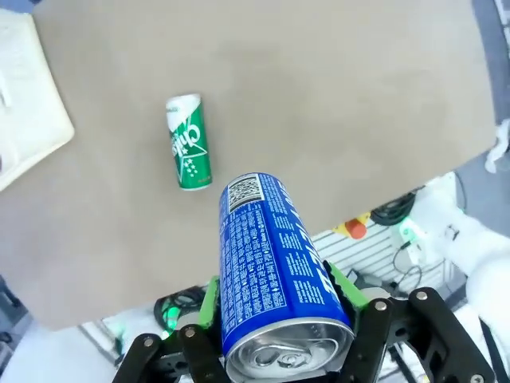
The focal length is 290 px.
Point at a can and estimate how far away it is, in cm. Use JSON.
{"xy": [185, 116], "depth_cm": 36.8}
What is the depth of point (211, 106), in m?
0.412
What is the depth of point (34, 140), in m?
0.377
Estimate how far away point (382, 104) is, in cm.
44.7
